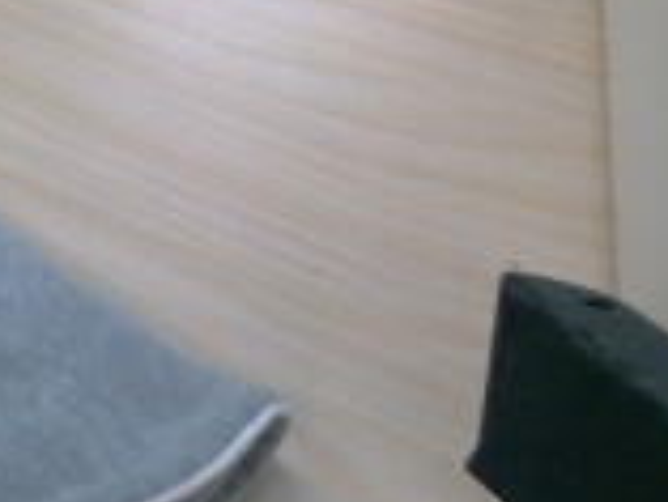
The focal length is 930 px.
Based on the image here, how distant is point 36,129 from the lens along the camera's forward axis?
0.853 feet

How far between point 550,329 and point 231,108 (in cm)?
19.0

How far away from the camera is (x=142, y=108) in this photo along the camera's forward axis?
10.59 inches

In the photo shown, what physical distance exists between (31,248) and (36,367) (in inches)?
1.86

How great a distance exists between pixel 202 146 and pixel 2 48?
0.261 feet

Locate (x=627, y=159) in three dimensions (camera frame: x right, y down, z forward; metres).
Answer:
(0.070, -0.022, 0.252)

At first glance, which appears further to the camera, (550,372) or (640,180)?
(640,180)

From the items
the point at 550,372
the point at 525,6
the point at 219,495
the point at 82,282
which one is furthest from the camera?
the point at 525,6

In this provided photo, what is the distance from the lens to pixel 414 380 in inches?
8.57

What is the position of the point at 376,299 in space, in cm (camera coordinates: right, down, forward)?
(0.9, 1.2, 23.2)

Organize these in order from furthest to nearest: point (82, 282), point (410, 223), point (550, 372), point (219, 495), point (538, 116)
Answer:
point (538, 116) → point (410, 223) → point (82, 282) → point (219, 495) → point (550, 372)

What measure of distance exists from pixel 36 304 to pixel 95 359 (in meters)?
0.021

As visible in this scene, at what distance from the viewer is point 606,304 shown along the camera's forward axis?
10.0 cm

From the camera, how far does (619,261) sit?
0.806 feet

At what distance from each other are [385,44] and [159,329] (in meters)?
0.126

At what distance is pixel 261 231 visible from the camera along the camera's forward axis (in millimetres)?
242

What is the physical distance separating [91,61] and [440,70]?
0.105 metres

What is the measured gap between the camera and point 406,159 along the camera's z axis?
264 millimetres

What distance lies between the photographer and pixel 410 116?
0.276m

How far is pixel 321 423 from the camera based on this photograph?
20.8cm

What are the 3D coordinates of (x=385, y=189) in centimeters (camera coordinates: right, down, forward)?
(1.2, -1.6, 25.6)

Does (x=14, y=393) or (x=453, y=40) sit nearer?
(x=14, y=393)
